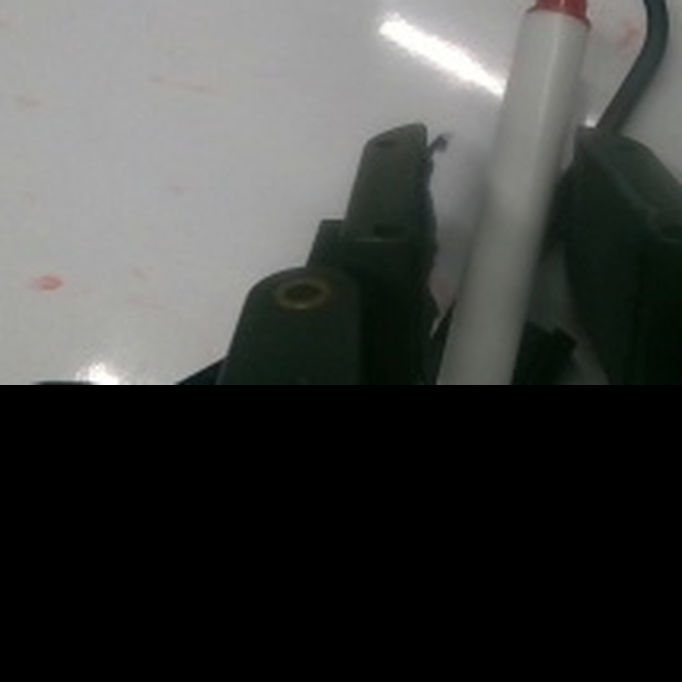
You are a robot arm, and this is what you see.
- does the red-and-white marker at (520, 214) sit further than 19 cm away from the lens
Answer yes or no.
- No.
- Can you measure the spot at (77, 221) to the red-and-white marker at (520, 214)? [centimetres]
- ~8.5 cm.
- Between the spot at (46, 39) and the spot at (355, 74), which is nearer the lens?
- The spot at (355, 74).
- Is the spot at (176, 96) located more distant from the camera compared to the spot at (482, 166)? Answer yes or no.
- Yes.
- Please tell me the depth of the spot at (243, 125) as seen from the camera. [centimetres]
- ~13.2 cm.
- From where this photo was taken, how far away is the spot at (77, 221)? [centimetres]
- ~13.6 cm.
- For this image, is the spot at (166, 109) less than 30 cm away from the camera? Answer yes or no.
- Yes.
